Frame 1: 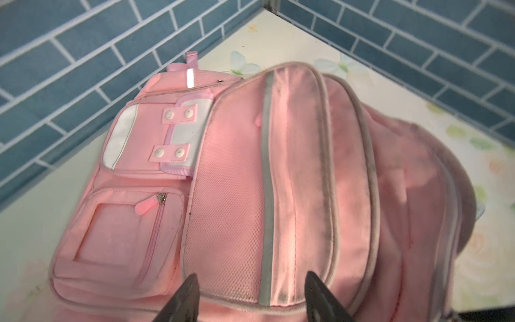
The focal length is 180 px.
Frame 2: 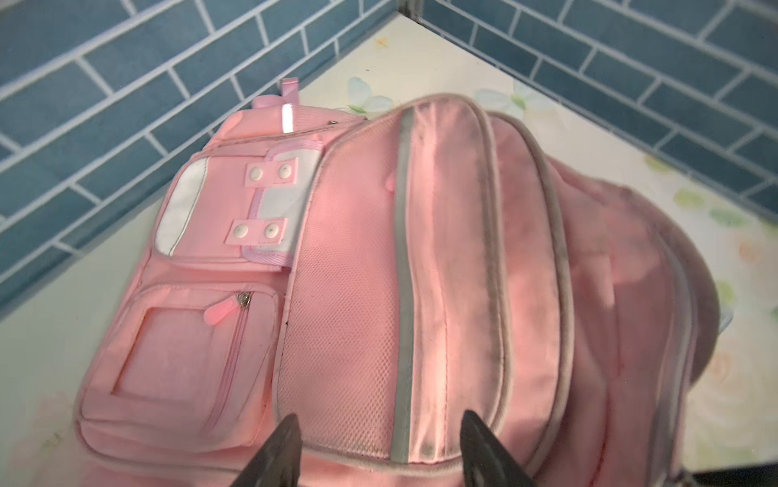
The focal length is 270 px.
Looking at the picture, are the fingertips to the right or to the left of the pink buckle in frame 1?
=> right
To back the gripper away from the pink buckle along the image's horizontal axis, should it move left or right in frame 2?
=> right
